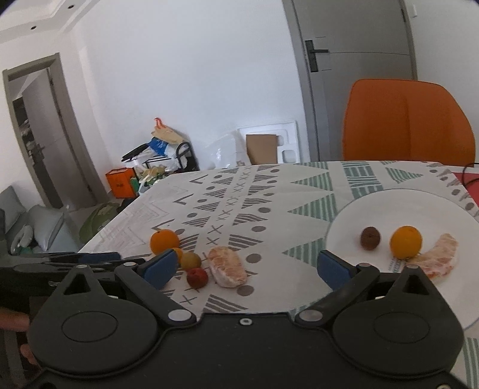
The Euclidean distance from the pomelo segment @ column 227, row 266 to the red fruit @ column 197, row 277 measures 38 mm.
A grasp on the pomelo segment requires a jaw opening of about 39 mm.
The depth at the brown fruit @ column 370, row 238 is 220 mm.
